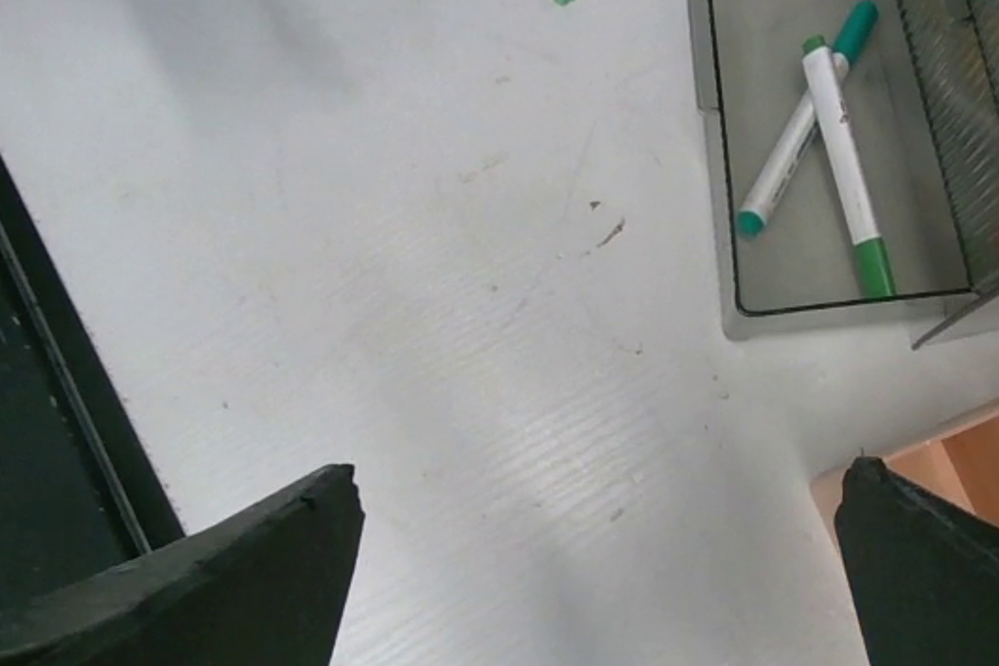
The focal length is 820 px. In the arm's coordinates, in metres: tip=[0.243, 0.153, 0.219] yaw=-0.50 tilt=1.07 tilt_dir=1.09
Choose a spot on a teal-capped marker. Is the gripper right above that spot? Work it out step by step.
Teal-capped marker: pixel (796, 138)
Spot straight below the gripper: (623, 516)
Offset right in the image ~ 0.077 m
Offset up in the image ~ 0.163 m
Image right, in the arm's axes = (cos(yaw), sin(yaw)) = (cos(-0.50), sin(-0.50)) = (0.878, -0.479)
Image up, in the arm's axes = (-sin(yaw), cos(yaw)) = (0.479, 0.878)
Move = offset right * image right + offset up * image up = 0.077 * (0.878, -0.479) + 0.163 * (0.479, 0.878) = (0.146, 0.106) m
Target = tip + move = (0.243, 0.153) + (0.146, 0.106) = (0.389, 0.259) m
Distance to move = sqrt(0.146**2 + 0.106**2) = 0.180 m
Lined up (within 0.02 m)? 0.180 >= 0.02, so no
